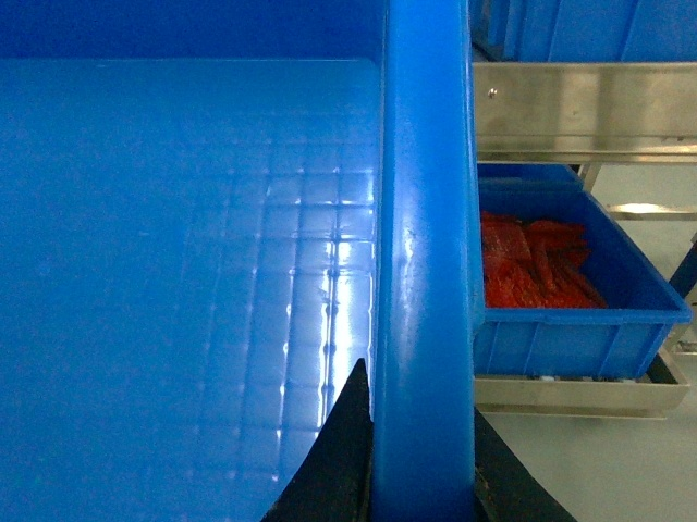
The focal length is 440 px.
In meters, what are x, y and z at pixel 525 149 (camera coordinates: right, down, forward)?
(0.196, -0.141, 0.507)

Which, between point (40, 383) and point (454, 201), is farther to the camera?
point (40, 383)

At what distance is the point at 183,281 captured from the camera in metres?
0.249

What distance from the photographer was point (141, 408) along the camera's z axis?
227 millimetres

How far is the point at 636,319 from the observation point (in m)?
0.763

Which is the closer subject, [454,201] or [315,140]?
[454,201]

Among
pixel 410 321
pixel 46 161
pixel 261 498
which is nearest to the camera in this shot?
pixel 410 321

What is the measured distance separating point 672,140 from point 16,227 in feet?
1.974

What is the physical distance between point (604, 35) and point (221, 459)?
49.8 centimetres

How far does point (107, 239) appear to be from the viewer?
25.6 cm

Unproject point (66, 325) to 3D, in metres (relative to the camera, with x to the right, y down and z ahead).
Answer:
(-0.163, 0.031, 0.243)

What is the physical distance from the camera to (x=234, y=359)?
23.4 cm

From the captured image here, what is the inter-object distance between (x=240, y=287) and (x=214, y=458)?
9.0cm

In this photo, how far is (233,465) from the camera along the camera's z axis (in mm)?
216

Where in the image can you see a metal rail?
(587,109)

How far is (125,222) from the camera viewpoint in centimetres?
26.0

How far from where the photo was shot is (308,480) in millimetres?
64

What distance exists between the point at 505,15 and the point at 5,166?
452mm
